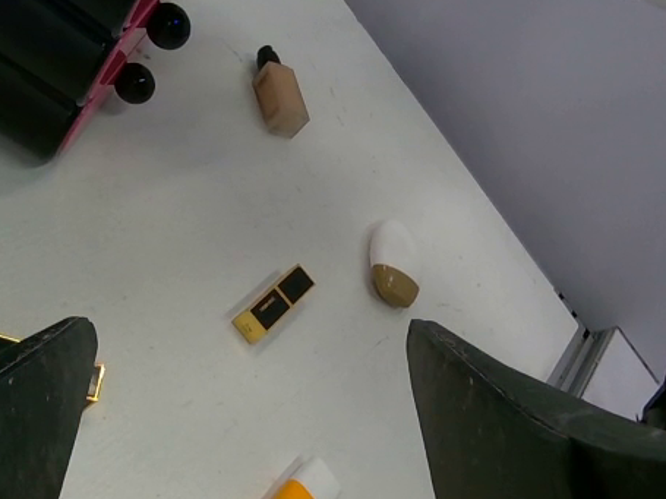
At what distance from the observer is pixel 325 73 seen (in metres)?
0.675

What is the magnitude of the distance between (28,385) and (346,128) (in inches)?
22.46

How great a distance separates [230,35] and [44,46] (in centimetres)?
30.9

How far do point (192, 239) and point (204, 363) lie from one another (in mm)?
100

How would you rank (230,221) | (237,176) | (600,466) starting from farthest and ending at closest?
(237,176) > (230,221) > (600,466)

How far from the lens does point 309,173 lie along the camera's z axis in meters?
0.567

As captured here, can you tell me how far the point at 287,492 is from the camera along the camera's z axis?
0.368m

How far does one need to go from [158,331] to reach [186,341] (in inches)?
0.84

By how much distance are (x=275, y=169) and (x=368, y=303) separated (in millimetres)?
151

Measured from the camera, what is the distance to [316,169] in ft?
1.894

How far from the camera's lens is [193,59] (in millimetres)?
538

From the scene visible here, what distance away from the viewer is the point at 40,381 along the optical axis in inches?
4.34

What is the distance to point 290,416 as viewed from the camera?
0.417m

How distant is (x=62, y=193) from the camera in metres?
0.380

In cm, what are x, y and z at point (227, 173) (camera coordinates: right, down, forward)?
(-9.2, -6.6, 49.5)

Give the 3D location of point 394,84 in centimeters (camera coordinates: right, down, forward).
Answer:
(7.9, -21.6, 77.2)

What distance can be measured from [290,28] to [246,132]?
20.4 centimetres

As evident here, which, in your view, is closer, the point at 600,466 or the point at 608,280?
the point at 600,466

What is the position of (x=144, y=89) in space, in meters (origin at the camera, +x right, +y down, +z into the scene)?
(-0.142, -0.120, 0.422)

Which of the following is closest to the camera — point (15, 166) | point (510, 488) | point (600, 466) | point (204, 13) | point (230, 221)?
point (600, 466)

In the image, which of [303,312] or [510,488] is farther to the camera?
[303,312]

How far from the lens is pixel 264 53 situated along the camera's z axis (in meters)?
0.582

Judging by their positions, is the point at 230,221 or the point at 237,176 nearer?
the point at 230,221
